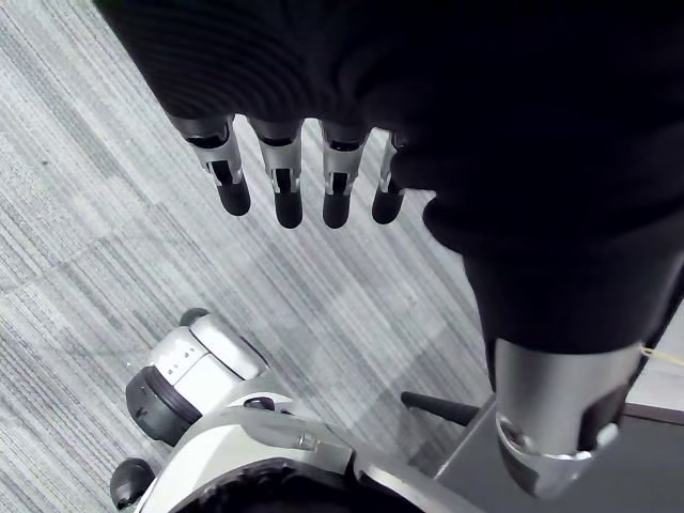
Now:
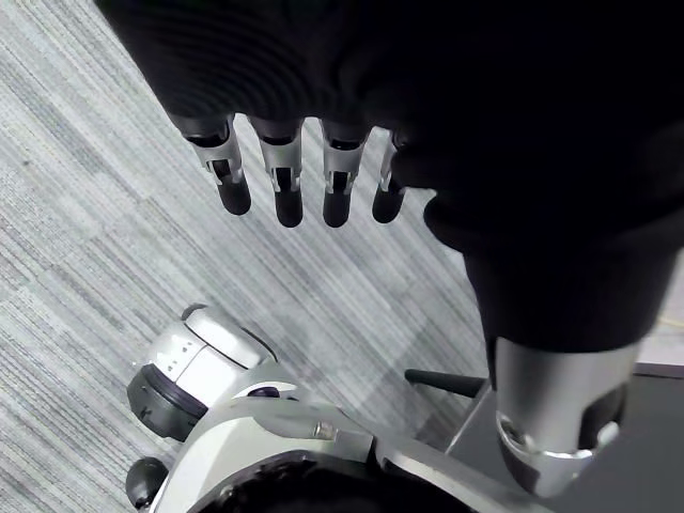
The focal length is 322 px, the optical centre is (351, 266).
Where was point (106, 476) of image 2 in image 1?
[90, 474]
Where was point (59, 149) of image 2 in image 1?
[78, 151]
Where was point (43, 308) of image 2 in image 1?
[46, 303]
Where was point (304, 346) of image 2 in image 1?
[299, 360]
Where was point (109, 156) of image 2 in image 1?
[125, 161]
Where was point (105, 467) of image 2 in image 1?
[90, 465]
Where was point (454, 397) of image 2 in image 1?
[451, 425]
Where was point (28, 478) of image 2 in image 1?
[14, 469]
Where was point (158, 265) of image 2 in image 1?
[161, 269]
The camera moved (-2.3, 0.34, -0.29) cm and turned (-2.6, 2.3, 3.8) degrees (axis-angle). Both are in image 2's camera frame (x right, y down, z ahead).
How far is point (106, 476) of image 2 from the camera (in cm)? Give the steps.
Same point in image 1: (90, 474)
Lens distortion: small
Without the rotation = (90, 474) rotated by (2.6, -2.3, -3.8) degrees = (90, 477)
Disparity in x = 90 − 106 = -16 px
Pixels from centre = 90 − 351 = -261 px
Depth = (focal length × move right − pixels from centre × move ahead) / disparity = (322 × (-2.3) − (-261) × (-0.29)) / (-16) = (-740.6 − 75.69) / (-16) = -816.29 / (-16) = 51.0 cm
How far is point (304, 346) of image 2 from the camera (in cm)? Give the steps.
Same point in image 1: (299, 360)
Lens distortion: small
Without the rotation = (299, 360) rotated by (2.6, -2.3, -3.8) degrees = (292, 349)
Disparity in x = 292 − 304 = -12 px
Pixels from centre = 292 − 351 = -59 px
Depth = (focal length × move right − pixels from centre × move ahead) / disparity = (322 × (-2.3) − (-59) × (-0.29)) / (-12) = (-740.6 − 17.11) / (-12) = -757.71 / (-12) = 63.1 cm
